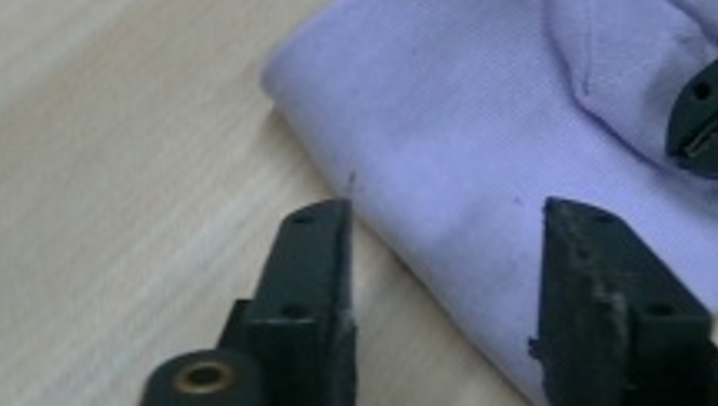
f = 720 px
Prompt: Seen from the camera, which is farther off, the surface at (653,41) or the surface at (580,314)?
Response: the surface at (653,41)

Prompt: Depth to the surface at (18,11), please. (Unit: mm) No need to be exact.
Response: 146 mm

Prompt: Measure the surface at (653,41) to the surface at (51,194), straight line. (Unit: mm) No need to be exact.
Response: 114 mm

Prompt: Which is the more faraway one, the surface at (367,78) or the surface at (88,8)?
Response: the surface at (88,8)

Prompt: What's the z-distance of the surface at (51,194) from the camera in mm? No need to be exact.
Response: 130 mm

